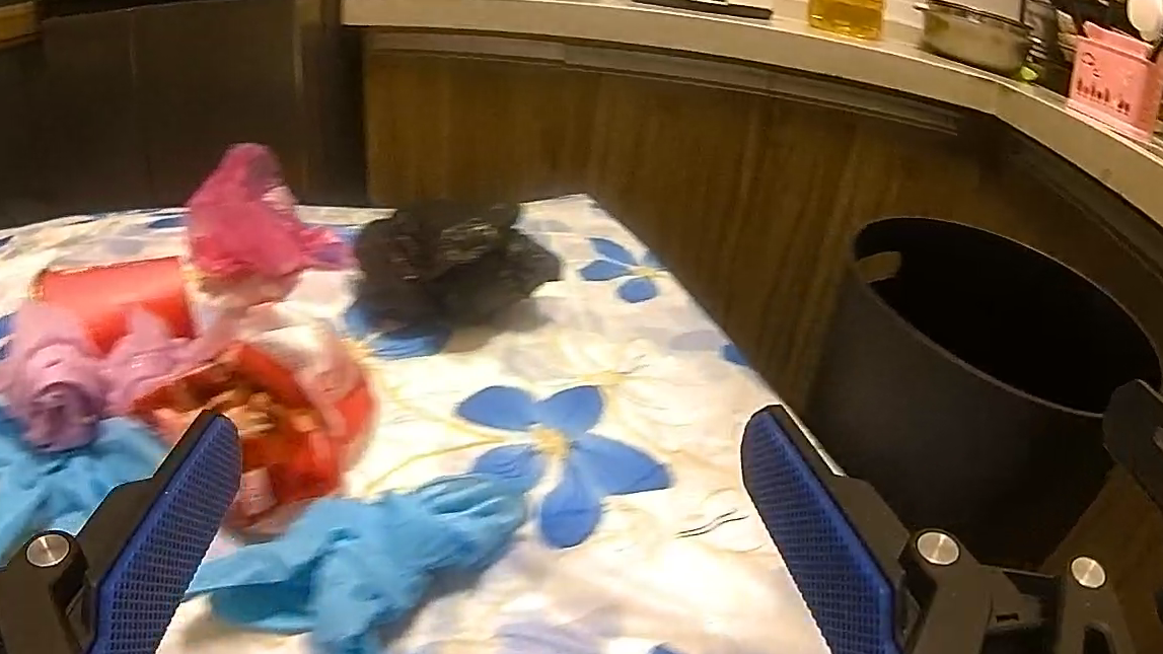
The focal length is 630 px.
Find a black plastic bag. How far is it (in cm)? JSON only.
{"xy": [456, 265], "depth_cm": 31.5}
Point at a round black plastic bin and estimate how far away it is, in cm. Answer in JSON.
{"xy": [969, 370], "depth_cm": 20.3}
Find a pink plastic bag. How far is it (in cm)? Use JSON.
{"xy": [253, 246], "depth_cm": 35.9}
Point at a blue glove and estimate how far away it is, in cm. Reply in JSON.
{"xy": [350, 567], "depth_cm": 17.4}
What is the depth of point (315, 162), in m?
0.924
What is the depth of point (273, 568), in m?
0.172
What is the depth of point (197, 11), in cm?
84.9
